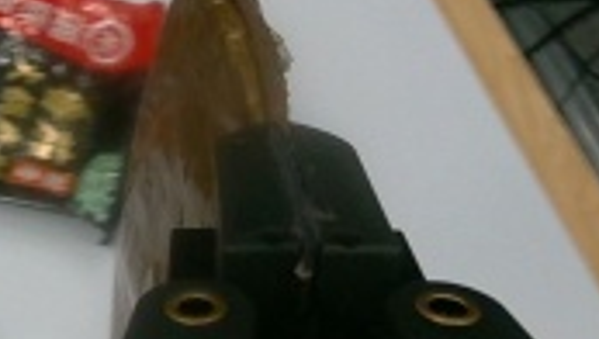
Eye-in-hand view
Ranking the point at <292, 174> and the point at <53, 188> by distance from the camera, which comes out farther?
(a) the point at <292, 174> (b) the point at <53, 188>
Answer:
b
Less than 40 millimetres between the lens and the point at <296, 268>?
(a) No (b) Yes
Answer:
a
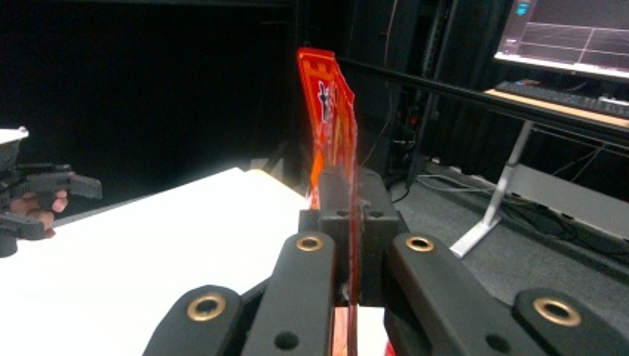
Ranking the point at <239, 165> and the point at <143, 289> by distance from the camera, which comes out farther?
(a) the point at <143, 289> (b) the point at <239, 165>
Answer:
b
Less than 170 millimetres between the lens and the point at <15, 138>?
(a) No (b) Yes
Answer:
a
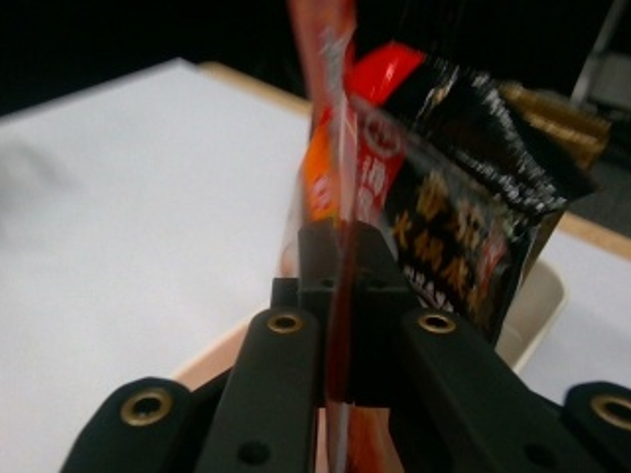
Ranking the point at <79, 286> and the point at <598, 217> by distance from the camera, which comes out farther?
(a) the point at <79, 286> (b) the point at <598, 217>
Answer:
b
Less than 1000 millimetres between the lens and the point at <409, 32>?
(a) Yes (b) No
Answer:
b
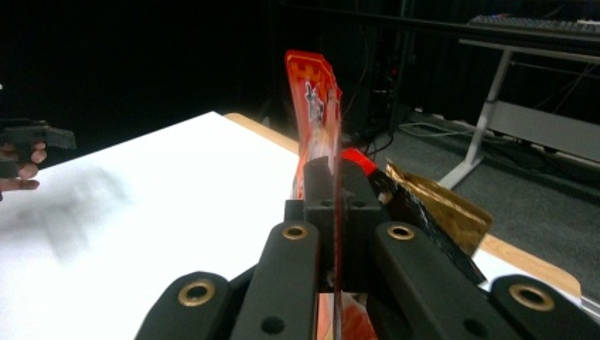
Ranking the point at <24, 77> and the point at <220, 257> by distance from the camera, which comes out farther?
(a) the point at <24, 77> (b) the point at <220, 257>
Answer:
a
Less than 2000 millimetres between the lens and the point at <549, 41>?
(a) No (b) Yes
Answer:
b
